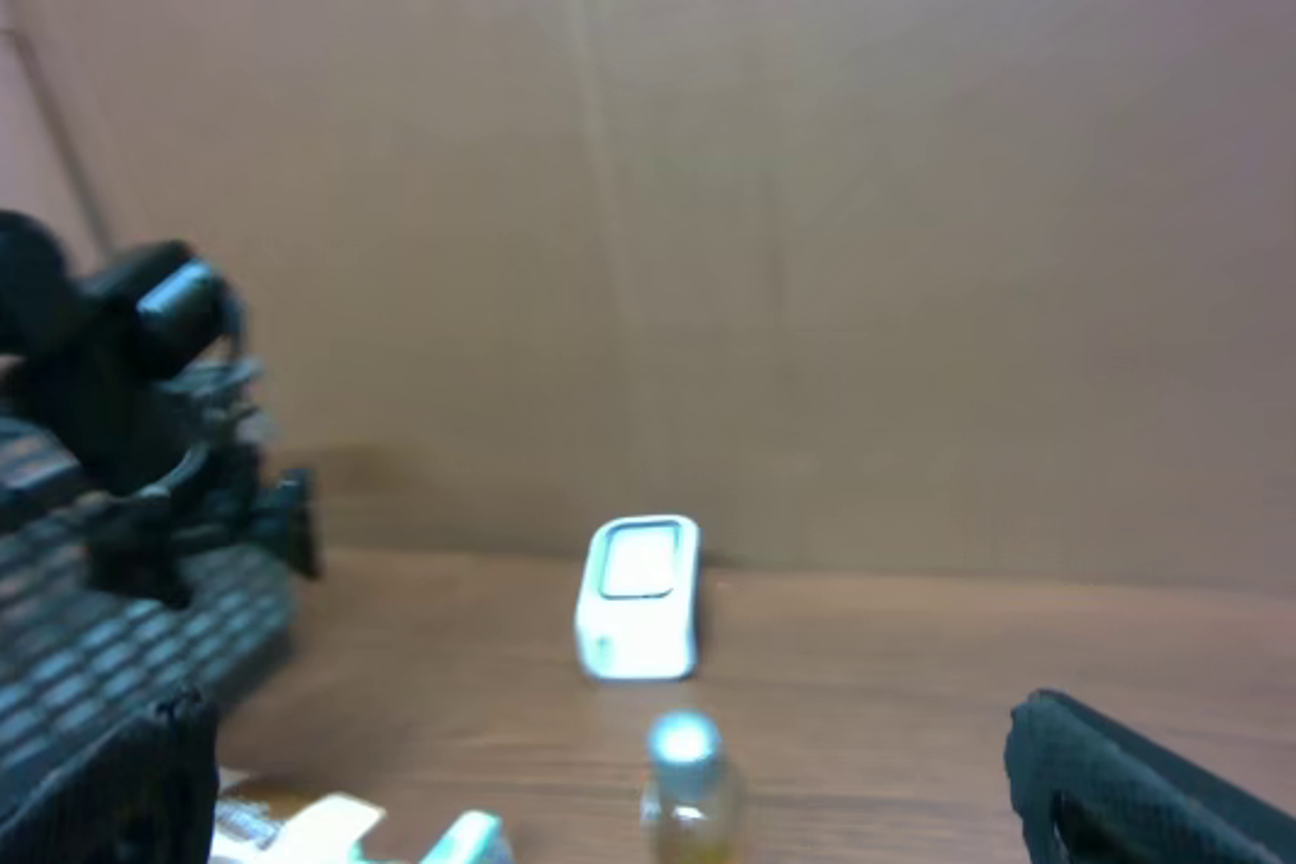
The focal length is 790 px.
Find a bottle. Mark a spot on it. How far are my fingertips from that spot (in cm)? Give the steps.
Where the fingertips would meet: pixel (630, 725), depth ~ 9.5 cm
Bottle: pixel (696, 784), depth ~ 34.4 cm
Forward = object depth - fingertip depth = 34.4 - 9.5 = 24.9 cm
Right of the fingertips ~ 2.8 cm
Down from the fingertips ~ 11.8 cm
Straight-line distance = sqrt(forward**2 + right**2 + down**2) = sqrt(24.9**2 + 2.8**2 + 11.8**2) = 27.7 cm
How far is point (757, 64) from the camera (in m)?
0.602
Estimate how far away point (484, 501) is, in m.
0.881
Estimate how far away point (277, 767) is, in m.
0.621
